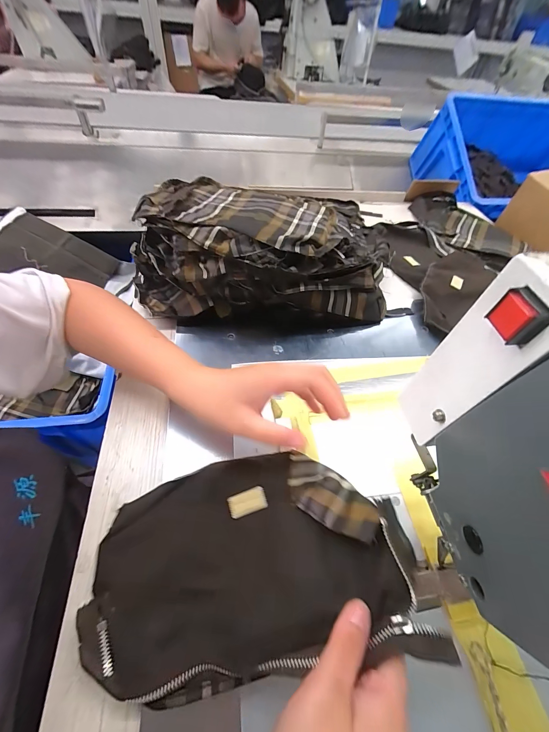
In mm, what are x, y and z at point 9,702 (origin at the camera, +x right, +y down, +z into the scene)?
(-158, 201, 171)

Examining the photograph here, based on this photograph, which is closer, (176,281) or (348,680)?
(348,680)

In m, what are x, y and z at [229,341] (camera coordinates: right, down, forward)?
(-0.065, -0.035, 0.411)

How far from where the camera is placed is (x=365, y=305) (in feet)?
1.424

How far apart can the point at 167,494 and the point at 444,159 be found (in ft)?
3.633

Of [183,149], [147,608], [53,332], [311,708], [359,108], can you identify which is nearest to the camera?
[311,708]

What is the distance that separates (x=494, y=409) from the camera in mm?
141

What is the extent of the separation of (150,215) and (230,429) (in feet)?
1.103

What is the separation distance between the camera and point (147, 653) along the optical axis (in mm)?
208

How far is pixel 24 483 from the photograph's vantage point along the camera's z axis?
0.728ft

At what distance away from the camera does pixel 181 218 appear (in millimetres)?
366

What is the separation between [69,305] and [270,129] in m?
1.002

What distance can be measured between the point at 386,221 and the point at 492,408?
0.634 meters

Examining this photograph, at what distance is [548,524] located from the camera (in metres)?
0.117

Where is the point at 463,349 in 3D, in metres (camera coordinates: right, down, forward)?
(0.109, -0.009, 0.165)

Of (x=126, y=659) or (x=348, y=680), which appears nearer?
(x=348, y=680)

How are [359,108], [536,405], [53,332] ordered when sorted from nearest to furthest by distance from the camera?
[536,405] → [53,332] → [359,108]

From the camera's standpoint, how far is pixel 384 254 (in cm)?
45.8

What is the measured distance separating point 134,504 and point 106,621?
8.3 cm

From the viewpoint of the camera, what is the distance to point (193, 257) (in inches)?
14.87

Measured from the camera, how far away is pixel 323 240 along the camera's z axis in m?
0.375

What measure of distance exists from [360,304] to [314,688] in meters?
0.396

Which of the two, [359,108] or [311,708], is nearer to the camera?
[311,708]
